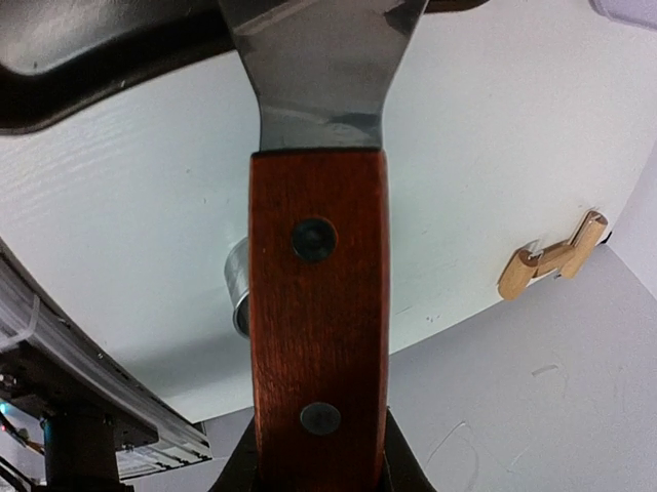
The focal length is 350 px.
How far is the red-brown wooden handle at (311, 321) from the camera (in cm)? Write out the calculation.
Physical size ≈ 2.3 cm
Edge pixels: (250, 321), (387, 321)
Apparent size = 387 − 250 = 137 px
Depth = focal length × physical size ÷ apparent size = 350 × 2.3 ÷ 137 = 5.9 cm
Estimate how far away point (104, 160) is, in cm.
13.4
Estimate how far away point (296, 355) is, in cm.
5.7
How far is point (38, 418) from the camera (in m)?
0.197
